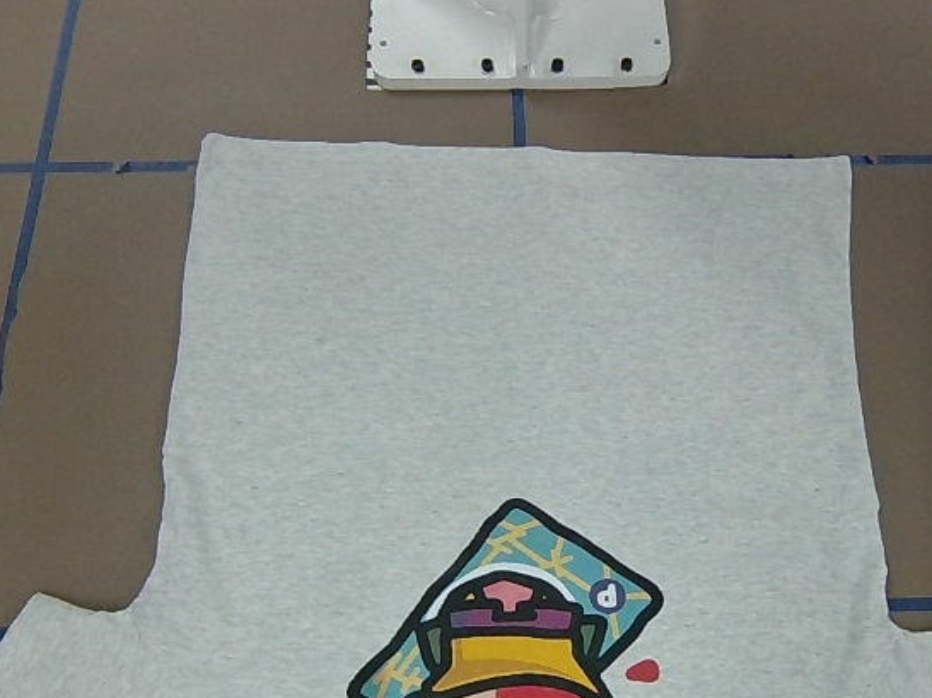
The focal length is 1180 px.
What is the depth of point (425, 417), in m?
0.89
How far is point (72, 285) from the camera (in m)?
0.93
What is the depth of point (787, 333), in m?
0.94
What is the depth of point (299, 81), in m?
1.02
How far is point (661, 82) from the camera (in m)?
1.03
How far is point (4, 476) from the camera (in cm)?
85.8
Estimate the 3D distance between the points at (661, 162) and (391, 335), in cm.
27.9
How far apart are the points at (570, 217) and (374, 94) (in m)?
0.21
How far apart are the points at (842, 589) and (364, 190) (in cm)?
50.5
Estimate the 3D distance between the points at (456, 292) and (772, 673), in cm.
38.6
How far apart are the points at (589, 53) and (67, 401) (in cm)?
52.3
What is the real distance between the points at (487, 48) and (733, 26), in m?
0.23
